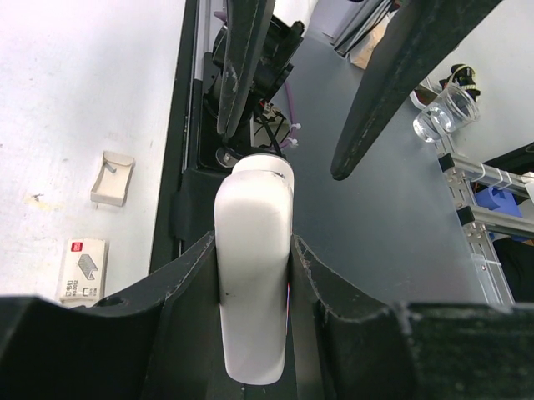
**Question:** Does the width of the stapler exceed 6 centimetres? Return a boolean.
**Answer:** False

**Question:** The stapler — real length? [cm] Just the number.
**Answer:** 10.7

